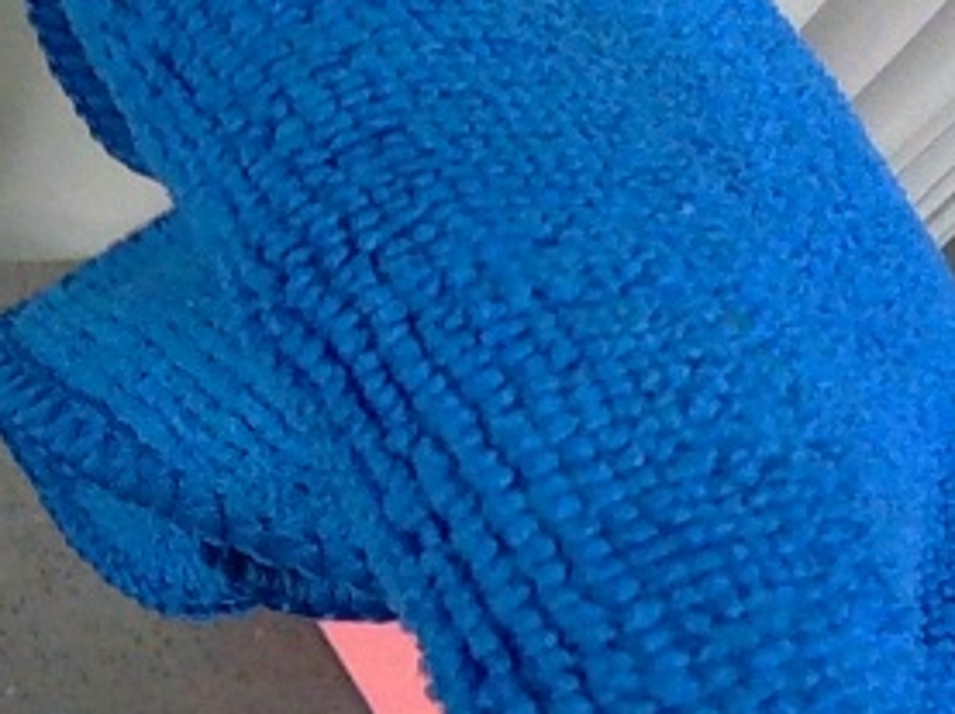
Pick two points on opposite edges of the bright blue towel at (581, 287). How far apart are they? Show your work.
Physical size ≈ 7.8 cm
Endpoints: (240, 609), (815, 67)
Size in pixels = sqrt((815 - 240)^2 + (609 - 67)^2) = 790 px
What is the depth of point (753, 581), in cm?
7.4
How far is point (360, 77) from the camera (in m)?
0.095
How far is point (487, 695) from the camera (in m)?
0.072
